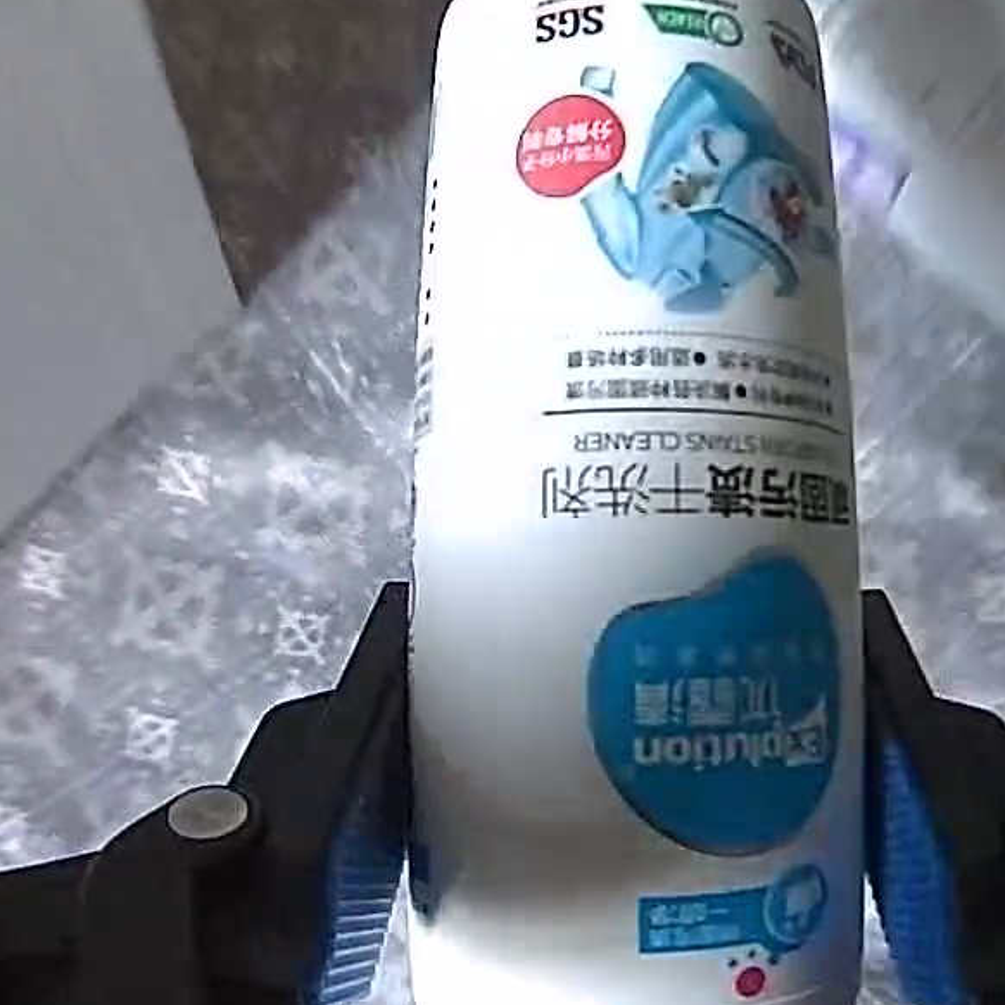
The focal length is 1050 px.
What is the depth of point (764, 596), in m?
0.096
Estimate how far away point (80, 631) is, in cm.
18.0
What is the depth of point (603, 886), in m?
0.088
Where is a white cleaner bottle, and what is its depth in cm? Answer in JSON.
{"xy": [639, 722], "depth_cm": 9.1}
